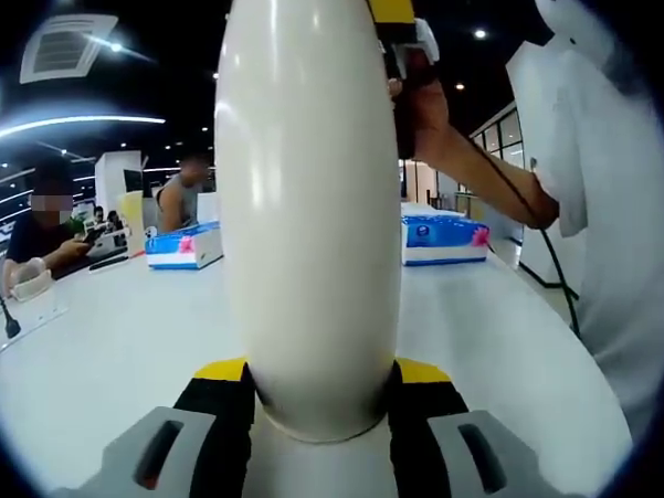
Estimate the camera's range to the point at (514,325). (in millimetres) 137
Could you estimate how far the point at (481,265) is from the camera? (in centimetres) 28
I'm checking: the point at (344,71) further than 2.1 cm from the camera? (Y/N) Y
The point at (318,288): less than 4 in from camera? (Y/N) Y
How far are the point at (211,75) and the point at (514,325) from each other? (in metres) 3.86
